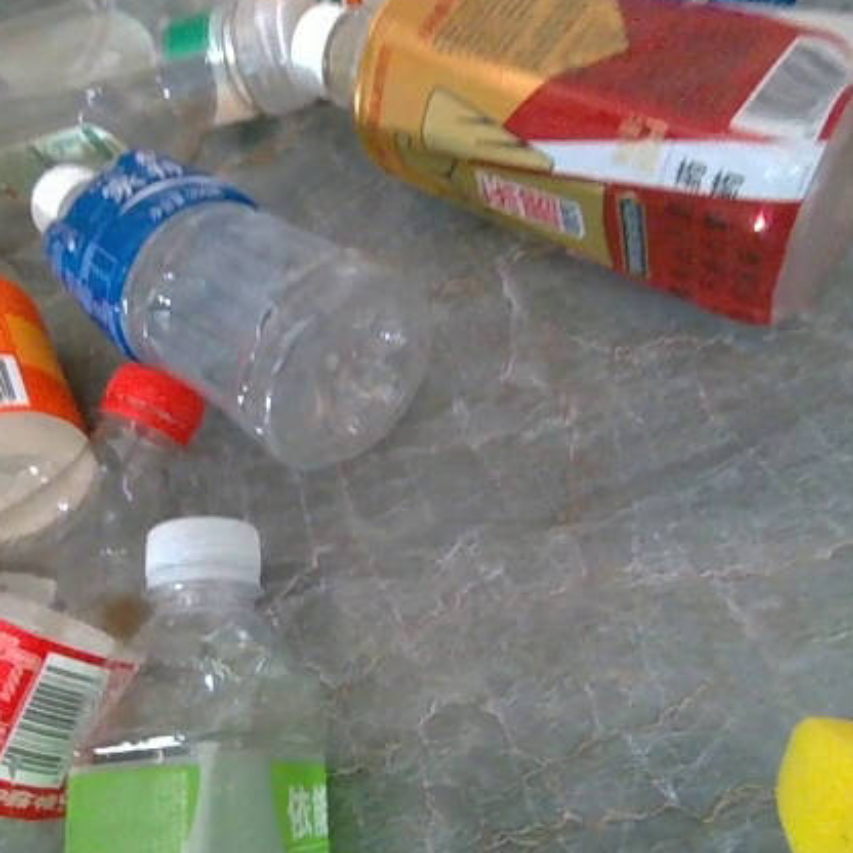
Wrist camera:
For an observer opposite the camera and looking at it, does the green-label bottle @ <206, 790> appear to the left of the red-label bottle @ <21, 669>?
yes
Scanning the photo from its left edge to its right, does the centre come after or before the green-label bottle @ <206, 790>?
after
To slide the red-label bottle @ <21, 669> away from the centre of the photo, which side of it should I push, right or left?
right
